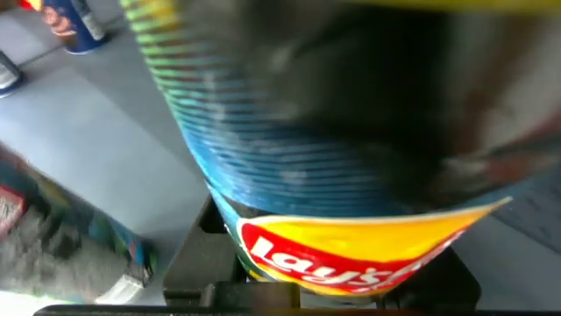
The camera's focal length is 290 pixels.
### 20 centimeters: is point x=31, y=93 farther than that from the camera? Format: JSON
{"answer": true}

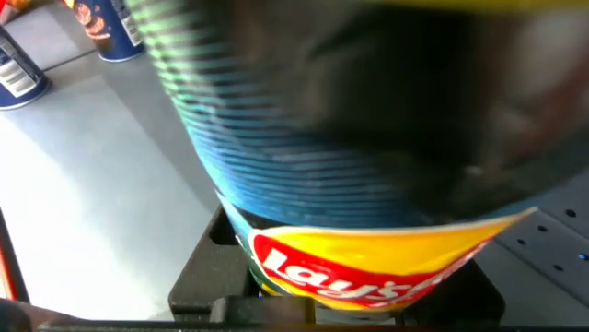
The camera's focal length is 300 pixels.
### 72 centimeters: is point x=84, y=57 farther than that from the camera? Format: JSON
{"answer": false}

